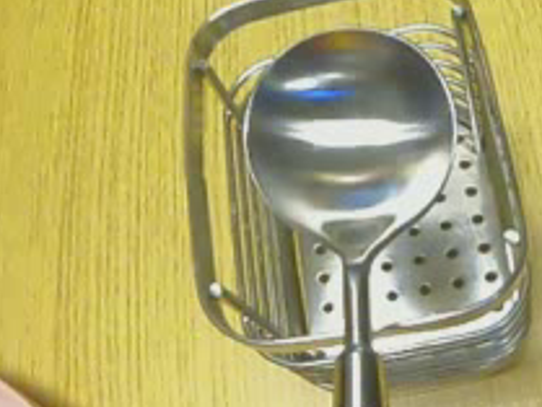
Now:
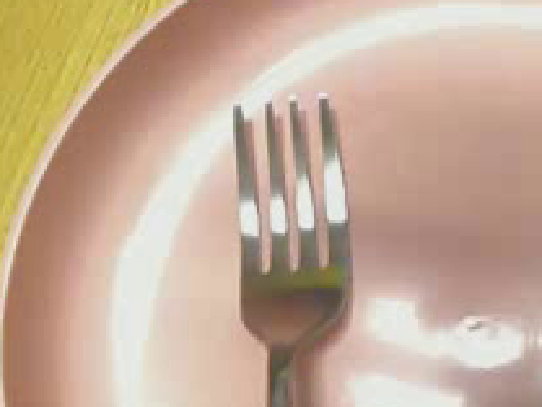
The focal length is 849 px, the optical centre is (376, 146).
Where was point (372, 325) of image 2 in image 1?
out of view
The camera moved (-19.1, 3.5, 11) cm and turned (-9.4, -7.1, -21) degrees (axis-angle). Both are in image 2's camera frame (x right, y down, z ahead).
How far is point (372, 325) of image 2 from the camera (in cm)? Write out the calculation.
Match in image 1: out of view, so can't triangulate
Estimated depth ≈ 17.3 cm
